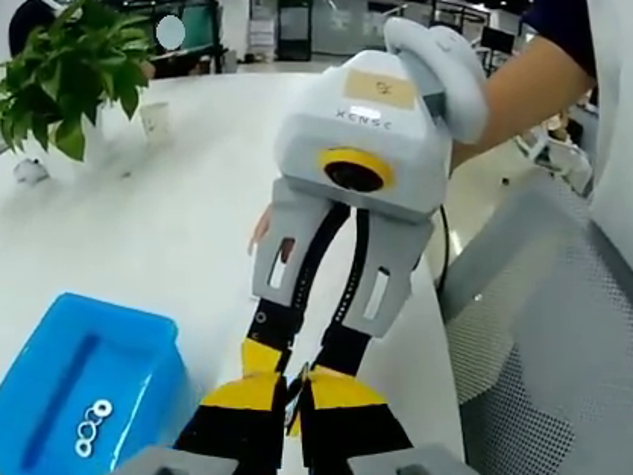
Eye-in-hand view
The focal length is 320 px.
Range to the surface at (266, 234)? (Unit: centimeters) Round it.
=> 17 centimeters
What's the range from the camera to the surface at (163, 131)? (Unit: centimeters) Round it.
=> 62 centimeters
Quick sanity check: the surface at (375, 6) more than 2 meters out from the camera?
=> Yes
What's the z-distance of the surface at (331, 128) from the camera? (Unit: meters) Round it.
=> 0.10 meters
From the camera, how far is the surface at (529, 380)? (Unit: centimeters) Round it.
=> 20 centimeters
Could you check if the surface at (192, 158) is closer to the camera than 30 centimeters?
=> No
